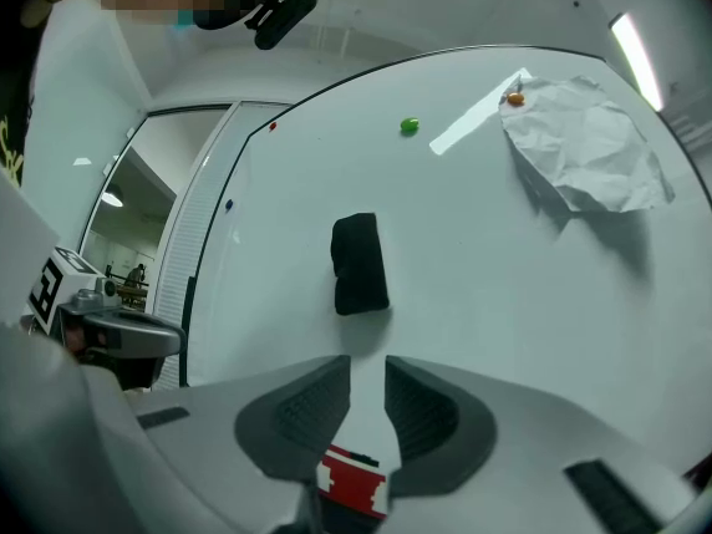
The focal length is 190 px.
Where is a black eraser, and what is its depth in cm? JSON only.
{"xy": [360, 290], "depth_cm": 17.7}
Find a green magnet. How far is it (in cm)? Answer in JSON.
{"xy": [410, 125], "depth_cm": 25.5}
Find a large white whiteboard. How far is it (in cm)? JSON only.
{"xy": [523, 324], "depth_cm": 14.1}
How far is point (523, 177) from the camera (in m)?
0.173
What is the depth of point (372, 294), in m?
0.173
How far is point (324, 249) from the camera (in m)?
0.262
